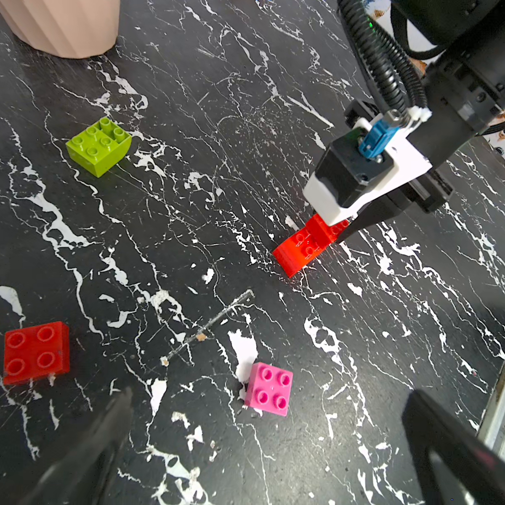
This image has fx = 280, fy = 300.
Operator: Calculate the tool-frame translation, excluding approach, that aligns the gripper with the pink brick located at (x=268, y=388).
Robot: left: 0.1 centimeters; down: 11.1 centimeters
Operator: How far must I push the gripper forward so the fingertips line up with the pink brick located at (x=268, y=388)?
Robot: 9.4 centimeters
